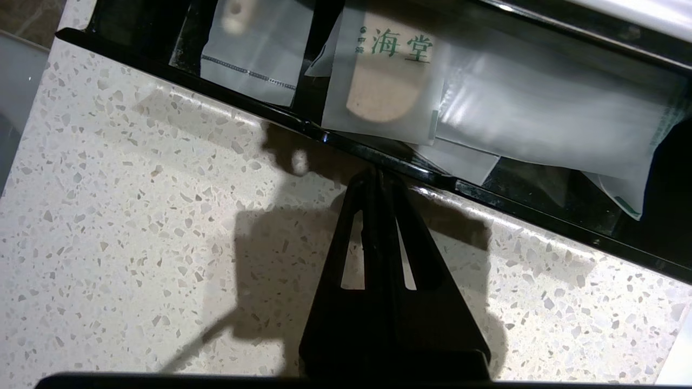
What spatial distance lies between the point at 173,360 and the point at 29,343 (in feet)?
0.247

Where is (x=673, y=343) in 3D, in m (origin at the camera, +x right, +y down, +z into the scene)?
(0.144, 0.064, 0.154)

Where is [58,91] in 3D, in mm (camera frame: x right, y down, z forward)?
(-139, -52, 167)

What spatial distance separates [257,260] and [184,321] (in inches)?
1.86

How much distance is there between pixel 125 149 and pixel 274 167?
0.073 meters

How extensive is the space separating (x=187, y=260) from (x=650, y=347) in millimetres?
214

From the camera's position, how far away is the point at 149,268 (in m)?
0.168

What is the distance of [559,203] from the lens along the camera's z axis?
13.8 cm

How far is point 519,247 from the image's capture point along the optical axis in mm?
157

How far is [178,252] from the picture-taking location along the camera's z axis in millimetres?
167

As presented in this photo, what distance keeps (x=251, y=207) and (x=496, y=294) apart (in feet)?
0.389

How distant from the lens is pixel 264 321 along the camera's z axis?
16.5 cm

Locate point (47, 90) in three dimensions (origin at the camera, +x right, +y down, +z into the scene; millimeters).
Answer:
(-144, -52, 168)

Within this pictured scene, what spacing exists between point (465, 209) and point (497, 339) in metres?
0.061

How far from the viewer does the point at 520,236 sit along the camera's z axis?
15.6cm

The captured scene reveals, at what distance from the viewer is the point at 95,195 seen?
168 mm

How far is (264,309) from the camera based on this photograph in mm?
165

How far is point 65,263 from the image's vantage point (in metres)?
0.171
